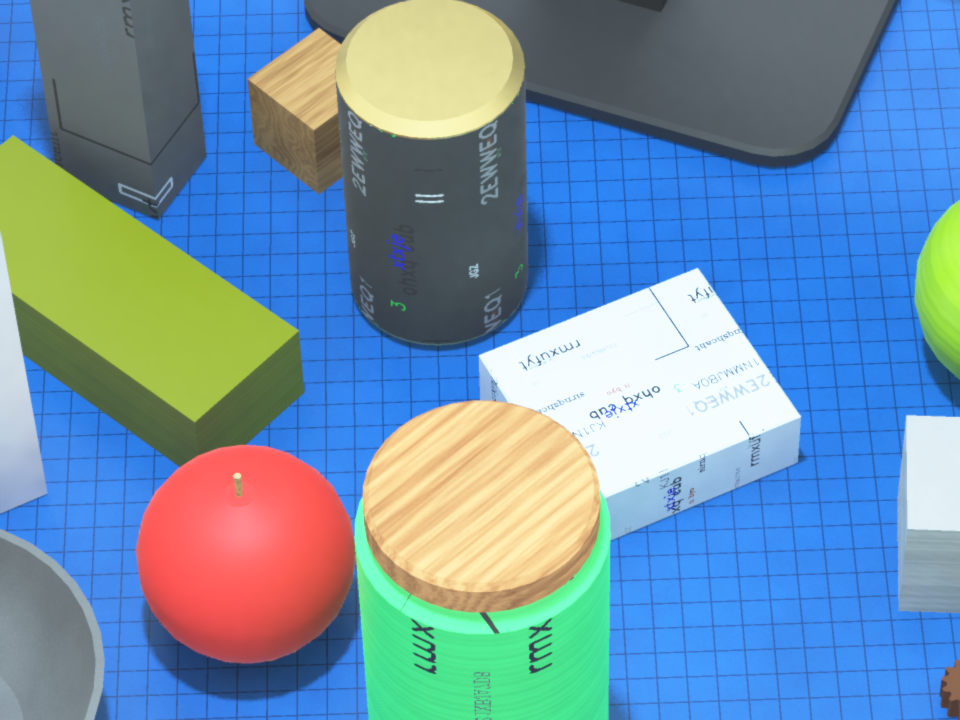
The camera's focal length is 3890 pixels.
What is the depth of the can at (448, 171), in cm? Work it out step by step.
Real size ≈ 6.5 cm
Edge pixels: (343, 175), (526, 169)
Size in the image = √((526 - 343)² + (175 - 169)²) = 183 px
Depth = focal length · real size / size in the image = 3890 · 6.5 / 183 = 138.2 cm
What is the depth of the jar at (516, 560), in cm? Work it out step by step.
Real size ≈ 7.9 cm
Edge pixels: (356, 560), (609, 560)
Size in the image = 609 - 356 = 253 px
Depth = focal length · real size / size in the image = 3890 · 7.9 / 253 = 121.5 cm
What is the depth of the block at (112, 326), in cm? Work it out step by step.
Real size ≈ 6.4 cm
Edge pixels: (70, 388), (169, 243)
Size in the image = √((169 - 70)² + (388 - 243)²) = 176 px
Depth = focal length · real size / size in the image = 3890 · 6.4 / 176 = 141.5 cm
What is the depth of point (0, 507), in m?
1.38
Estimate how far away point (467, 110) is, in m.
1.33
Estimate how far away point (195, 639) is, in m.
1.31
